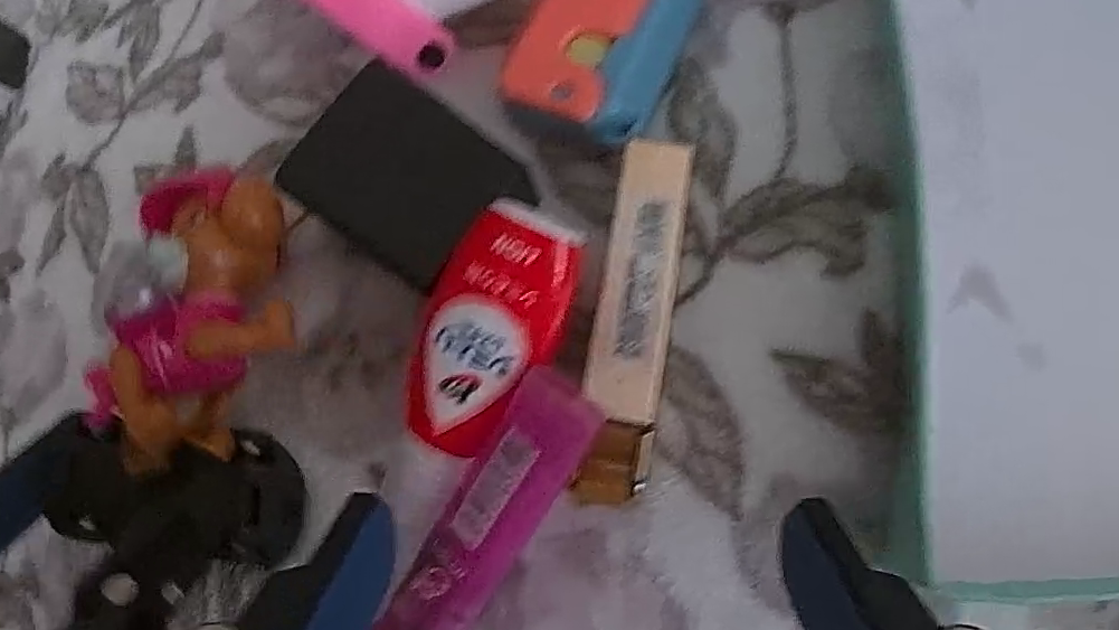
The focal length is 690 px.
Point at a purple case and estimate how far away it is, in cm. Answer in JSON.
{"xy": [496, 524], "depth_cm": 13.2}
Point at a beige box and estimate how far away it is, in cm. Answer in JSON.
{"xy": [637, 304], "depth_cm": 14.3}
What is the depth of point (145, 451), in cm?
13.2
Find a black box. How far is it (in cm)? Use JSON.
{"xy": [402, 175], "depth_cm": 15.0}
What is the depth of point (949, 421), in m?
0.143
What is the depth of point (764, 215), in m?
0.164
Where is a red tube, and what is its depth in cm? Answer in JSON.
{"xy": [490, 344], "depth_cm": 13.5}
